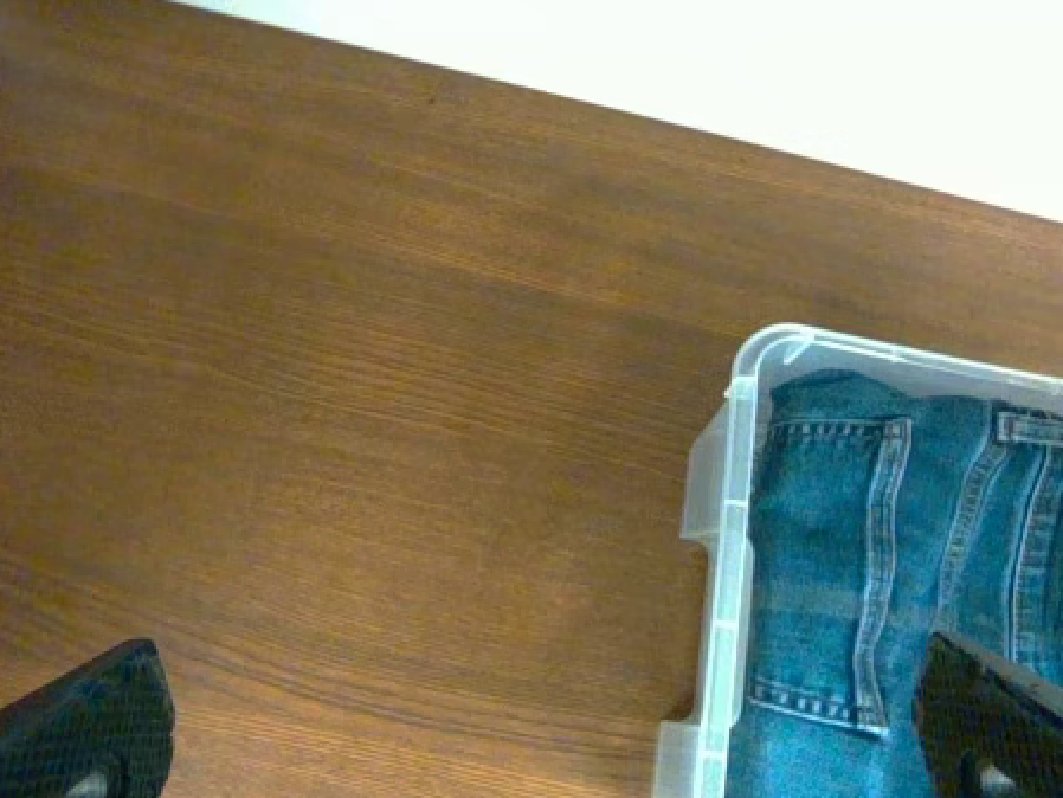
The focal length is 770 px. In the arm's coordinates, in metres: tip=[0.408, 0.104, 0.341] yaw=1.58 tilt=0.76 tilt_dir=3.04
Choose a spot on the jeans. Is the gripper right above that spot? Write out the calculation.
Jeans: pixel (943, 500)
Where the gripper would land: (478, 652)
Offset right in the picture: about 0.213 m
Offset up in the picture: about 0.069 m
Picture right, in the arm's axes = (cos(yaw), sin(yaw)) = (cos(1.58), sin(1.58)) = (-0.009, 1.000)
Picture up, in the arm's axes = (-sin(yaw), cos(yaw)) = (-1.000, -0.009)
Move = offset right * picture right + offset up * picture up = 0.213 * (-0.009, 1.000) + 0.069 * (-1.000, -0.009) = (-0.071, 0.212) m
New position = tip + move = (0.408, 0.104) + (-0.071, 0.212) = (0.337, 0.316) m
Length of the move = sqrt((-0.071)^2 + 0.212^2) = 0.224 m
Lined up (within 0.02 m)? 0.224 >= 0.02, so no
